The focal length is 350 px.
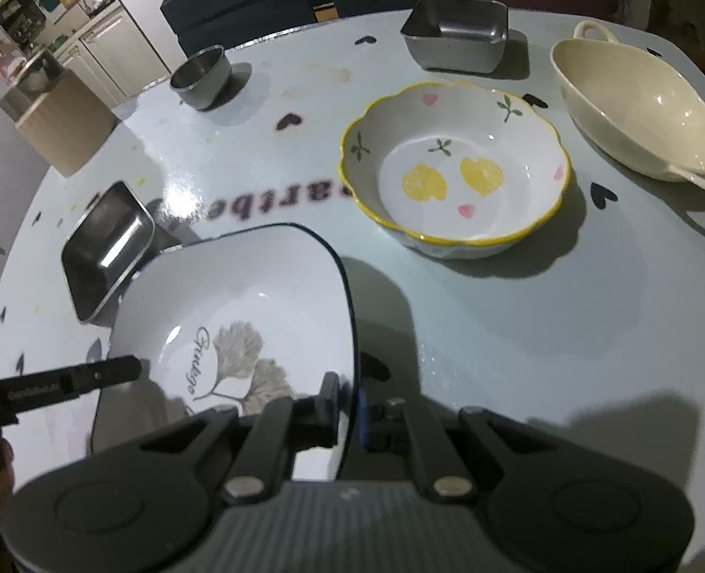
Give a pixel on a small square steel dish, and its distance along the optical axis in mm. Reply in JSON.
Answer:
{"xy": [455, 32], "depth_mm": 329}

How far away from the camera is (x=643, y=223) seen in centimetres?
18.9

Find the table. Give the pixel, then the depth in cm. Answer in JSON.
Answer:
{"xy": [514, 324], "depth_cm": 18.9}

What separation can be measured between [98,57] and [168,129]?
229.3cm

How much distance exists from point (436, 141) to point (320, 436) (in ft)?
0.76

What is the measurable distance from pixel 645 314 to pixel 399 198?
184 mm

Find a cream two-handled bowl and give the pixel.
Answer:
[633,110]

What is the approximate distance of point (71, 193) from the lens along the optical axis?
41.4 cm

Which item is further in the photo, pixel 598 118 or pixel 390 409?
pixel 598 118

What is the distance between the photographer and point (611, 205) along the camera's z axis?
7.92 inches

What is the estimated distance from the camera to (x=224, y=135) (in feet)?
1.10

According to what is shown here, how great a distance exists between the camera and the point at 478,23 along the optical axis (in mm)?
308

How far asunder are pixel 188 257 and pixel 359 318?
0.11m

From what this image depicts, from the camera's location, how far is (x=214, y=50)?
375 millimetres

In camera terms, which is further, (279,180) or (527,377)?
(279,180)

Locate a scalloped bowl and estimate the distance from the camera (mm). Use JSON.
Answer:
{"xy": [452, 168], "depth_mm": 235}

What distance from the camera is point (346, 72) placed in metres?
0.33

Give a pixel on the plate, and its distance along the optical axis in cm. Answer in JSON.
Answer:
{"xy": [236, 305], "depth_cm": 20.4}

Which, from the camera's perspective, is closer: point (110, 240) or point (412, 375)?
point (412, 375)

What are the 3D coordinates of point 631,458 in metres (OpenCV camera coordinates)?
(0.160, 0.095, 0.136)

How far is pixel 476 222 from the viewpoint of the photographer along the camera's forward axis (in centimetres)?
21.6

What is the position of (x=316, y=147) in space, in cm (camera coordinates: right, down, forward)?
(-3.1, -12.0, 28.7)
